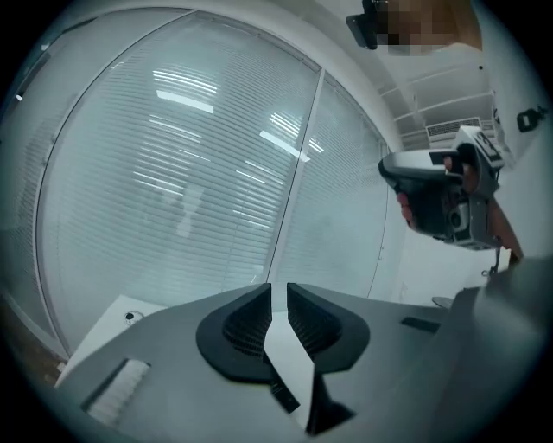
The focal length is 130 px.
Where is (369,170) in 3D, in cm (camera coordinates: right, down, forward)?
(71.2, -39.1, 85.7)

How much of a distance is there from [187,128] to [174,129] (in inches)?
1.67

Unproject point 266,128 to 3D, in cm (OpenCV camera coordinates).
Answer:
(-4.7, -38.6, 47.6)

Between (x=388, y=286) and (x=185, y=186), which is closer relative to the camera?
(x=185, y=186)

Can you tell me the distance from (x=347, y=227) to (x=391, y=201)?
903 mm

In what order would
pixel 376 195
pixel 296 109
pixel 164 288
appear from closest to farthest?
pixel 164 288 < pixel 296 109 < pixel 376 195

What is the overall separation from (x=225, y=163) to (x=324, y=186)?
0.465 meters

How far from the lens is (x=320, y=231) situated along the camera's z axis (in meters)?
0.619

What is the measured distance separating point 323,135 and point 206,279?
0.865 metres

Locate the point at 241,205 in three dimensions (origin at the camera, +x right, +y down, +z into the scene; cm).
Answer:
(-12.8, -5.5, 44.8)

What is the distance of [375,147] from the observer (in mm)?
937

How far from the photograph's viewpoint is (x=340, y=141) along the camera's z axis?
2.247 feet

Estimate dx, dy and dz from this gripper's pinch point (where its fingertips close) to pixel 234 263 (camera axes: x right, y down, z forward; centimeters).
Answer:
(-16.2, 9.8, 33.0)

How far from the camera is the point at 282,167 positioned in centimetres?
51.6

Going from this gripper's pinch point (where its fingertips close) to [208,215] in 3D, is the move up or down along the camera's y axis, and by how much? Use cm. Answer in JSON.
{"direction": "up", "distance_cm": 7.3}

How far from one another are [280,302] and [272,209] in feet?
1.368

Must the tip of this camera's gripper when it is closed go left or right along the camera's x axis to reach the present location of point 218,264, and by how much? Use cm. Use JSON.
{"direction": "left", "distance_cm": 21.3}

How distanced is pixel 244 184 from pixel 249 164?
0.258 ft

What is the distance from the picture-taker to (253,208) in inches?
18.48

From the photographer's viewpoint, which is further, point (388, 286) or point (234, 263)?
point (388, 286)

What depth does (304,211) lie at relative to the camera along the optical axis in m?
0.570

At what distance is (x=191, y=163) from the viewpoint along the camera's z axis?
36.0 cm

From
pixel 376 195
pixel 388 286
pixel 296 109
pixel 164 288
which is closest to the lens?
pixel 164 288

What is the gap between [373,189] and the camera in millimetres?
885

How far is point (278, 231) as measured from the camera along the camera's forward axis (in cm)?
51.0

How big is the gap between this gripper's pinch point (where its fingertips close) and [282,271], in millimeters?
456

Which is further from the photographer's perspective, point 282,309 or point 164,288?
point 282,309
